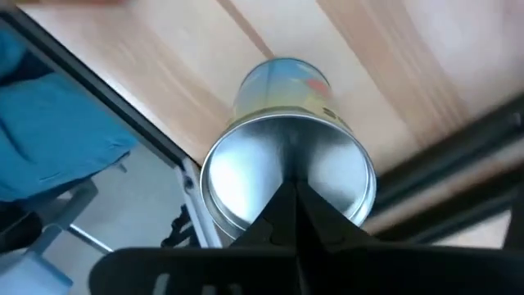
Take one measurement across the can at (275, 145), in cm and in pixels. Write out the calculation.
Physical size ≈ 5.8 cm
Edges: (208, 153), (354, 137)
Size in the image = √((354 − 208)² + (153 − 137)²) = 147 px
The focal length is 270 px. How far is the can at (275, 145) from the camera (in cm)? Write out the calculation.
Depth = focal length × physical size ÷ size in the image = 270 × 5.8 ÷ 147 = 10.7 cm
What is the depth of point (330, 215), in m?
0.08
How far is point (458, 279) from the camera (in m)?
0.04
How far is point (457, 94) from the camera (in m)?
0.17
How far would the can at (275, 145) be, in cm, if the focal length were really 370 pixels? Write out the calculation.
Depth = focal length × physical size ÷ size in the image = 370 × 5.8 ÷ 147 = 14.6 cm
